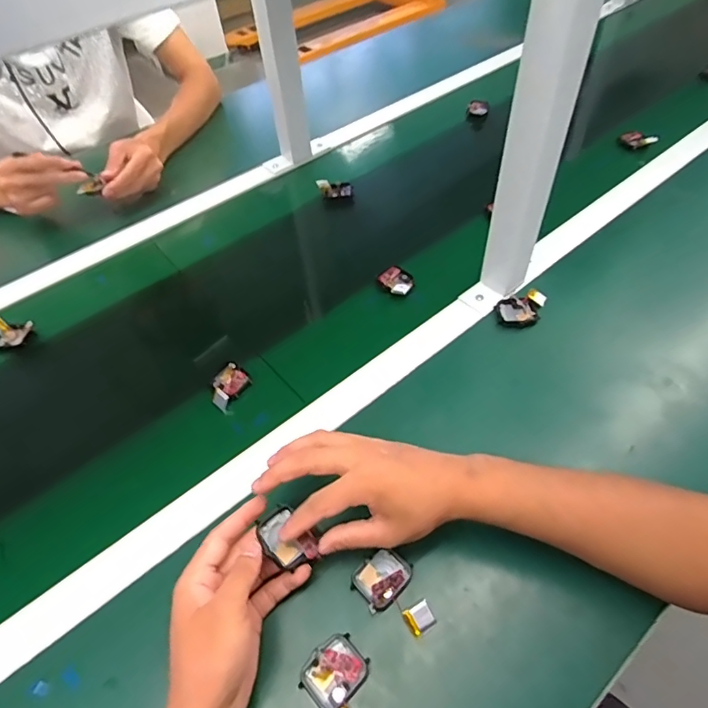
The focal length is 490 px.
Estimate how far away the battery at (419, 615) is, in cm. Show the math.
Edges: (404, 609), (419, 636)
True size ≈ 2.5 cm
Apparent size = sqrt((419 - 404)^2 + (636 - 609)^2) = 31 px
Depth = focal length * true size / apparent size = 490 * 2.5 / 31 = 39.5 cm
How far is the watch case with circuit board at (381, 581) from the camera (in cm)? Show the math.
Edges: (410, 565), (369, 609)
True size ≈ 5.0 cm
Apparent size = sqrt((410 - 369)^2 + (609 - 565)^2) = 60 px
Depth = focal length * true size / apparent size = 490 * 5.0 / 60 = 40.8 cm
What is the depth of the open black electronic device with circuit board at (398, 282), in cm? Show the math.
Edges: (382, 272), (410, 291)
True size ≈ 4.4 cm
Apparent size = sqrt((410 - 382)^2 + (291 - 272)^2) = 34 px
Depth = focal length * true size / apparent size = 490 * 4.4 / 34 = 63.4 cm
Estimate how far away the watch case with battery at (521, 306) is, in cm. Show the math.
Edges: (496, 316), (547, 299)
True size ≈ 6.3 cm
Apparent size = sqrt((547 - 496)^2 + (316 - 299)^2) = 54 px
Depth = focal length * true size / apparent size = 490 * 6.3 / 54 = 57.2 cm
